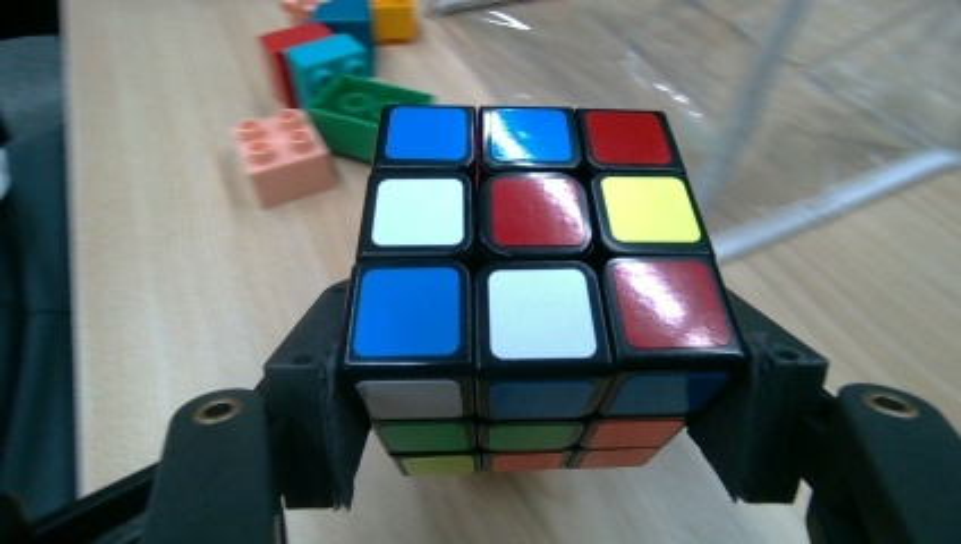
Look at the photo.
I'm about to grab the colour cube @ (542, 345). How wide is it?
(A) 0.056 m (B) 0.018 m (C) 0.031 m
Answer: A
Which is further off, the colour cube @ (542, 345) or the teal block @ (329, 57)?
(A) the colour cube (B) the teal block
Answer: B
